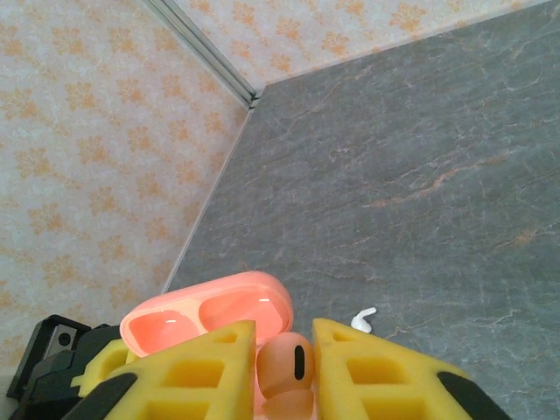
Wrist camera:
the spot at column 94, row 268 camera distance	25.1 inches
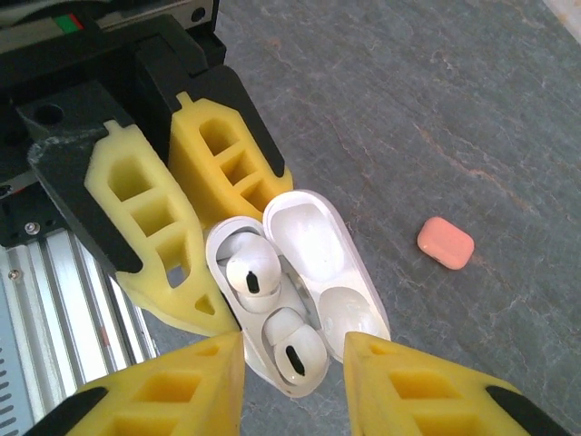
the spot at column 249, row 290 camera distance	3.8 inches
